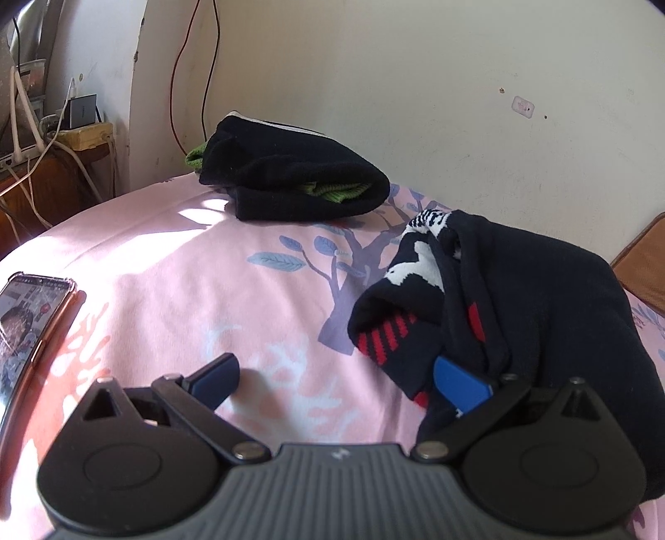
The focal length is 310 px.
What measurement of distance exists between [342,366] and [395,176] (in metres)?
0.376

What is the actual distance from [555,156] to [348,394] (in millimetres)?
459

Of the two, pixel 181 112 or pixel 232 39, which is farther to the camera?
pixel 181 112

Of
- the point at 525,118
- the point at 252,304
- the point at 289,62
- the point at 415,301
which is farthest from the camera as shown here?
the point at 289,62

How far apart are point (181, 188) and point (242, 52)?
364mm

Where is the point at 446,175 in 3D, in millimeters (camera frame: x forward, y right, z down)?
(438, 163, -170)

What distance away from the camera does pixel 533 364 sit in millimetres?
128

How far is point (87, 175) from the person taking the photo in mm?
371

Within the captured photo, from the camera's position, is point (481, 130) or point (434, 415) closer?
point (434, 415)

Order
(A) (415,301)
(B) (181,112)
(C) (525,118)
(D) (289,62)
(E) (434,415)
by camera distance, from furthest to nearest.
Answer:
(B) (181,112) > (D) (289,62) > (C) (525,118) > (A) (415,301) > (E) (434,415)

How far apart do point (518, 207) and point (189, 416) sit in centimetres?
50.2

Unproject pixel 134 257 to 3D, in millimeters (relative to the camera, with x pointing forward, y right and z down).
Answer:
(203, -162, -22)

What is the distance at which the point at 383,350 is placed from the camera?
158 millimetres

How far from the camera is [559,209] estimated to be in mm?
395

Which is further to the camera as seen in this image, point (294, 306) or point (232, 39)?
point (232, 39)

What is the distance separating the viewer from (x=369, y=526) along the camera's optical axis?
0.039 m

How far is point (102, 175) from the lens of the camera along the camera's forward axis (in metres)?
0.413

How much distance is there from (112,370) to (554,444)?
185mm

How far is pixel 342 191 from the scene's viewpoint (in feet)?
1.053

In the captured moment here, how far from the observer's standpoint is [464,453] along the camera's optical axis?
0.059 meters

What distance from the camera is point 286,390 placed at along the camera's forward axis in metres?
0.149

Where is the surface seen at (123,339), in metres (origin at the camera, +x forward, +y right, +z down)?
(0.143, -0.124, 0.031)

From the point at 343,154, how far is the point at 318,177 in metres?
0.074
